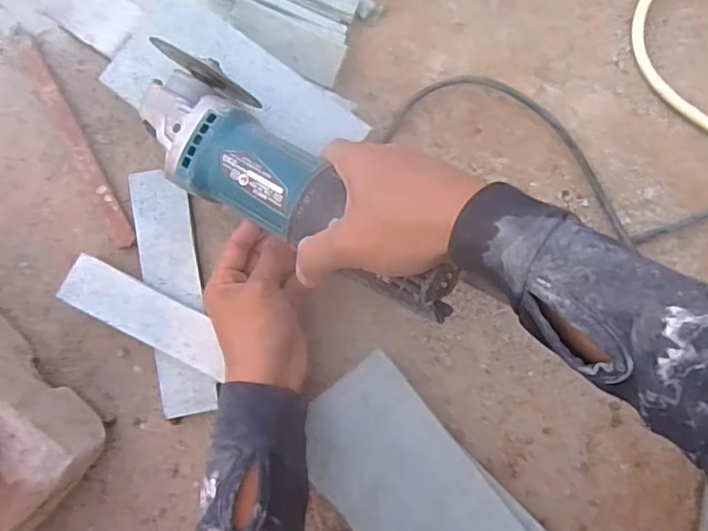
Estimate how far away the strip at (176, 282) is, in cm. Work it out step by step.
Opposite edges: (154, 170), (192, 416)
Physical size ≈ 20.4 cm
Apparent size = √((192 − 154)² + (416 − 170)²) = 249 px
Focal length ≈ 590 px
Depth = focal length × physical size ÷ apparent size = 590 × 20.4 ÷ 249 = 48.3 cm
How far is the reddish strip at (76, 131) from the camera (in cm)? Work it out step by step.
Opposite edges: (21, 34), (130, 249)
Physical size ≈ 20.8 cm
Apparent size = √((130 − 21)² + (249 − 34)²) = 241 px
Depth = focal length × physical size ÷ apparent size = 590 × 20.8 ÷ 241 = 50.9 cm
